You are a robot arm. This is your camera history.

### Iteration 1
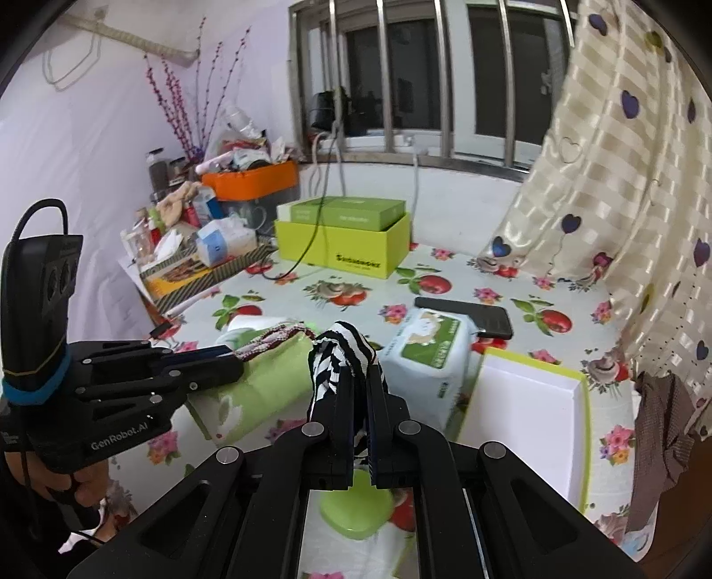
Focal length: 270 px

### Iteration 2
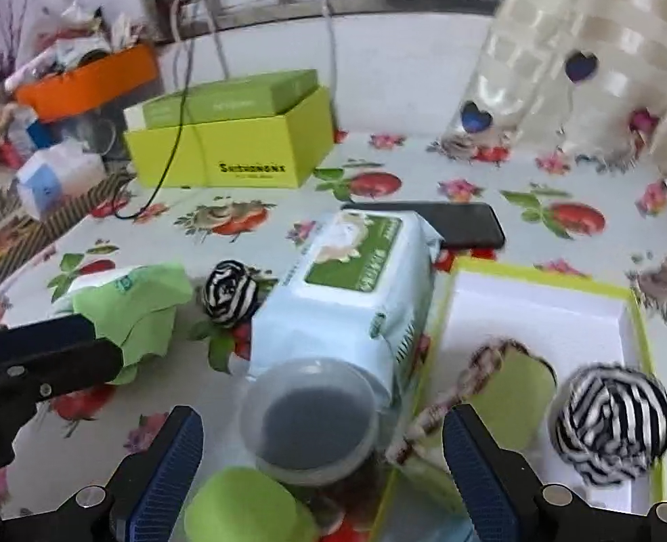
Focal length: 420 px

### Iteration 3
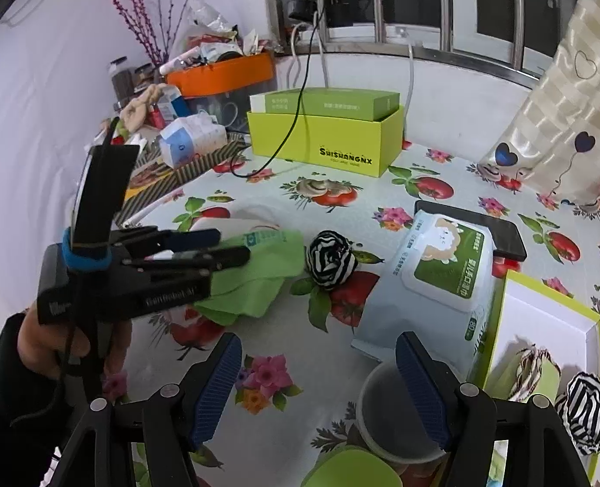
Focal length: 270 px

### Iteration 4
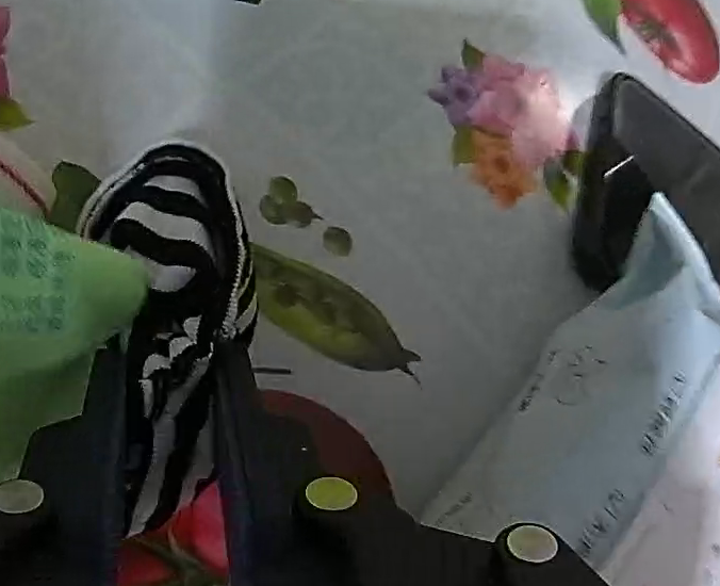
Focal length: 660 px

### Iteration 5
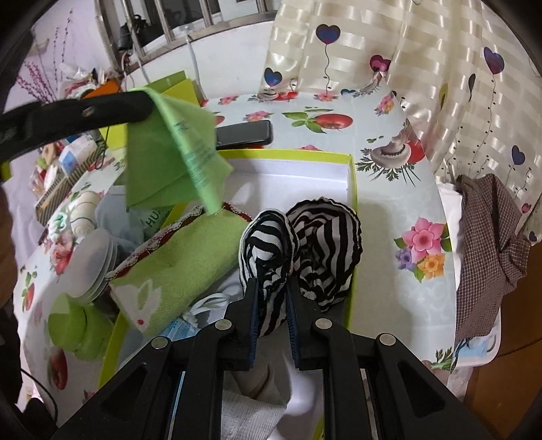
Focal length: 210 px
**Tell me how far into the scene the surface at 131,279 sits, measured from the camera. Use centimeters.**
11.0

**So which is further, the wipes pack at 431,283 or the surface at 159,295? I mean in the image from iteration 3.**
wipes pack at 431,283

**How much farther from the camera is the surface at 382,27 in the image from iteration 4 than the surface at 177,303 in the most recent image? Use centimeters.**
7.4

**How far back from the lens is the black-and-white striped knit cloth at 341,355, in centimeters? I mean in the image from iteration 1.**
12.1

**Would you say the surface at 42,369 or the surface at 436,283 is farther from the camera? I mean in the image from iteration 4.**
surface at 436,283

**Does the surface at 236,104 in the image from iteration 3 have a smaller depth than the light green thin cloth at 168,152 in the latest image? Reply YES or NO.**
NO

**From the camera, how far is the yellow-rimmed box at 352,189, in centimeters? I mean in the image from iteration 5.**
16.5

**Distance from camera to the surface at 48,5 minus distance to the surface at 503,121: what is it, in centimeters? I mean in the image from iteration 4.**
-4.0

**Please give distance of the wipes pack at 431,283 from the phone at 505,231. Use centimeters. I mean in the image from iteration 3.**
21.8

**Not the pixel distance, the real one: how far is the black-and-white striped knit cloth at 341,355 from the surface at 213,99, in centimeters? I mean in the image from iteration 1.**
102.9

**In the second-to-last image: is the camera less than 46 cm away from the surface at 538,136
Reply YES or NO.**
YES

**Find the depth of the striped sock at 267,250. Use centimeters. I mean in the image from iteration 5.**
12.5

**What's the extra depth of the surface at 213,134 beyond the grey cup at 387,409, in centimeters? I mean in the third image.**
41.9

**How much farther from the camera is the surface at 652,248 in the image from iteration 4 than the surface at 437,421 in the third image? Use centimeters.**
9.7

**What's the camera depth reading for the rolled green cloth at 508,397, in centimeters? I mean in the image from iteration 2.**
20.1

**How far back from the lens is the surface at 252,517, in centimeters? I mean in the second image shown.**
15.2

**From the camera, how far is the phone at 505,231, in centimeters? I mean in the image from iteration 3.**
28.5

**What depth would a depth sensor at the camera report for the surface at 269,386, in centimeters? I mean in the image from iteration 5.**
9.7

